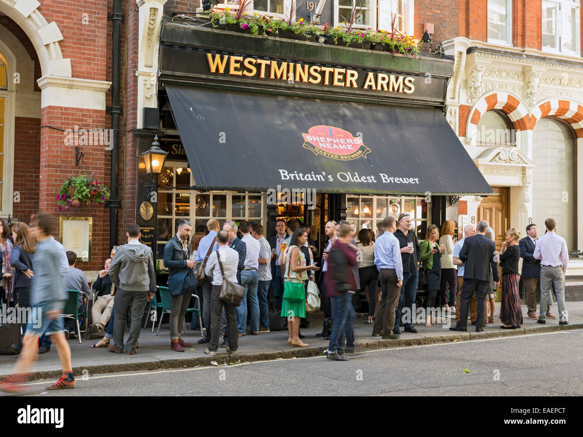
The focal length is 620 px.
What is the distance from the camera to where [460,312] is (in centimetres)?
1110

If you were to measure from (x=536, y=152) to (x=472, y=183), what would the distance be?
4.11 m

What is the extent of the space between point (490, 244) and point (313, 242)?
3.22 meters

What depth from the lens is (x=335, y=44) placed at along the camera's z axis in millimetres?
12938

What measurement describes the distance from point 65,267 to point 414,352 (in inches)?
209

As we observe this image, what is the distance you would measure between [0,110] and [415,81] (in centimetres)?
868

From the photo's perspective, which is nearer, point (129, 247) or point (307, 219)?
point (129, 247)

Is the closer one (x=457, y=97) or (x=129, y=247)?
(x=129, y=247)

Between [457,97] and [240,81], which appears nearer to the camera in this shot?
[240,81]

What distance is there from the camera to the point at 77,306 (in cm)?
947

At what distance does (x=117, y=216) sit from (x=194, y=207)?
1.70m

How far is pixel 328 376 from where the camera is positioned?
7.62 metres

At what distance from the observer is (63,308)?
31.0ft

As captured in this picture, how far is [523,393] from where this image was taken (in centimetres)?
661

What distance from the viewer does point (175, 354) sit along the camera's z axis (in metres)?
8.74

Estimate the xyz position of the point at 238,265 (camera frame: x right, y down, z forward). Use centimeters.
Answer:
(-84, 75, 979)

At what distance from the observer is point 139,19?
11.0 metres

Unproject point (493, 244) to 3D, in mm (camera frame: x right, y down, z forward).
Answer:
(3626, 467, 11188)

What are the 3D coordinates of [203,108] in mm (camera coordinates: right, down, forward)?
(-1623, -2013, 11453)

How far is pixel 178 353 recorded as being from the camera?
886 cm
